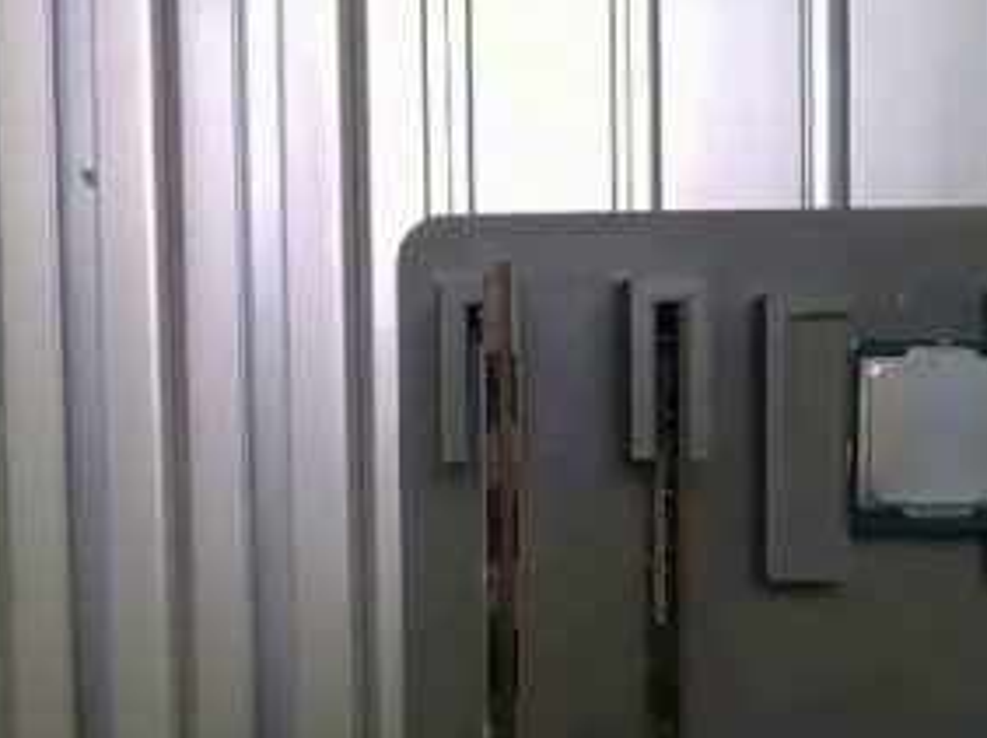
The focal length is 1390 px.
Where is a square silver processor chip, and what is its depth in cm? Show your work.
Pixel: (939, 459)
Opposite edges: (943, 344), (943, 522)
Apparent size = 522 - 344 = 178 px
Actual size ~ 3.5 cm
Distance = focal length * actual size / apparent size = 1390 * 3.5 / 178 = 27.3 cm
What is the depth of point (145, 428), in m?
0.294
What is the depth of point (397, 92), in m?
0.289
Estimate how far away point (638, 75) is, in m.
0.287
